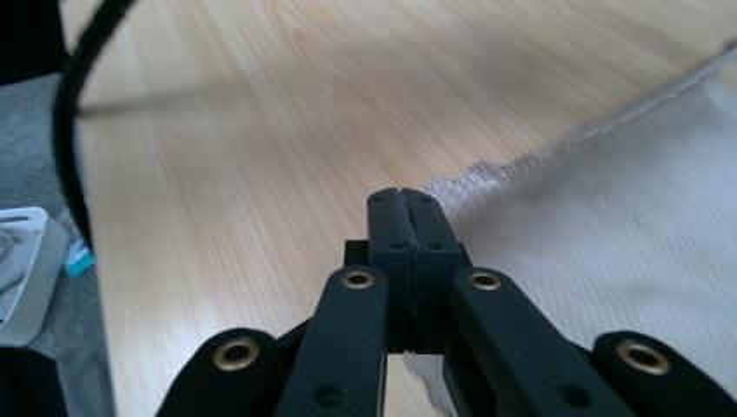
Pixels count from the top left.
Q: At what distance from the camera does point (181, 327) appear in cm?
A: I'd say 14.0 centimetres.
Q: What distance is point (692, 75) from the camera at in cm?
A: 23.2 centimetres or so.
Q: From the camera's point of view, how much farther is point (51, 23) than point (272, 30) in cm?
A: Just about 75.4 centimetres.
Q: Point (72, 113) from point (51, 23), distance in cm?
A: Just about 115.1 centimetres.
